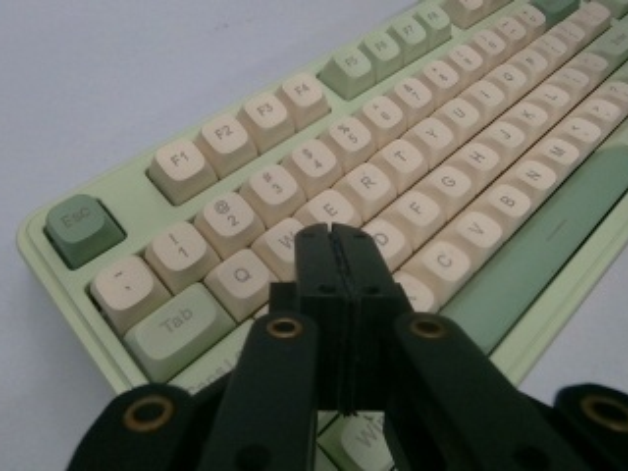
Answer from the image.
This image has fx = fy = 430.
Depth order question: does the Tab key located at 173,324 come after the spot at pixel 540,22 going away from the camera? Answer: no
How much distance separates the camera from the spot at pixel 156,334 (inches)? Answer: Around 4.5 inches.
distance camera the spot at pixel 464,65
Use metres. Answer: It's roughly 0.192 metres from the lens.
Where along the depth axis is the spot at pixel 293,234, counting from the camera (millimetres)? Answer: 139 millimetres.
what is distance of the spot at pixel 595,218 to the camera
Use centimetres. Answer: It's 16.0 centimetres away.
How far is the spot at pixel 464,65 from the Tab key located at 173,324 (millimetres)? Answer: The distance is about 164 millimetres.
